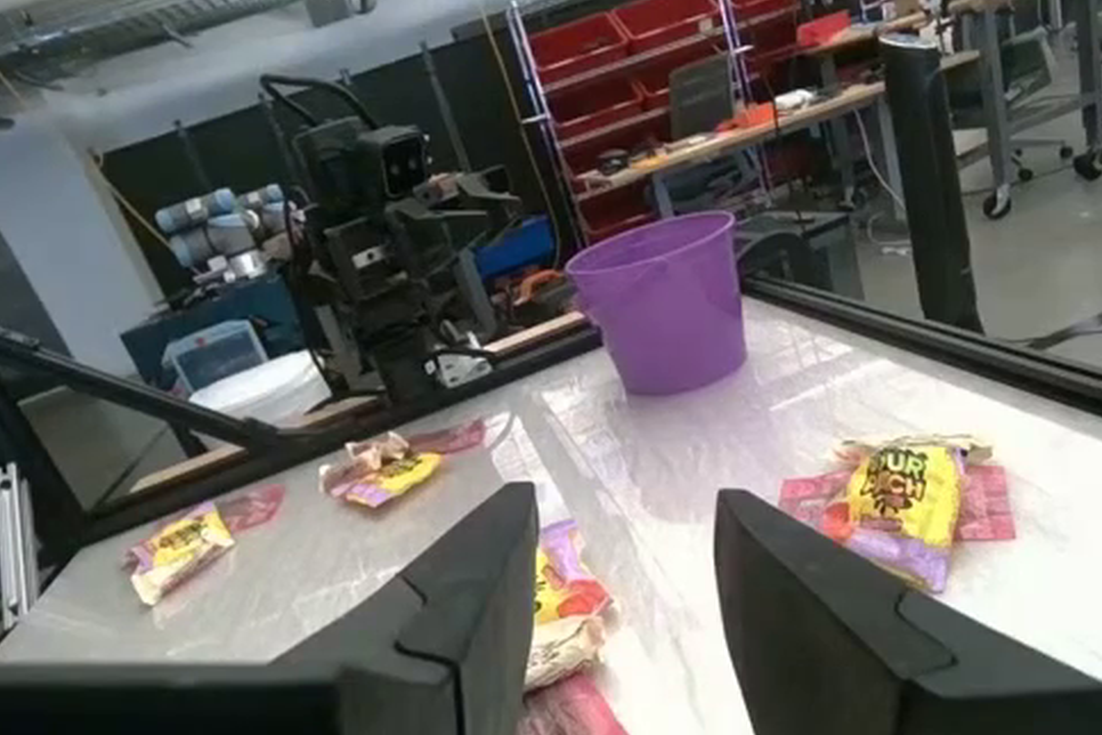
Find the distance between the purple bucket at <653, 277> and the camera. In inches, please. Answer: 22 inches
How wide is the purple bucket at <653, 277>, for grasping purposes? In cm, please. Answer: 12 centimetres
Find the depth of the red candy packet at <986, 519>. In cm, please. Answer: 35 centimetres
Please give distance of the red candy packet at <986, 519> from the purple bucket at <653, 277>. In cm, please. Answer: 28 centimetres
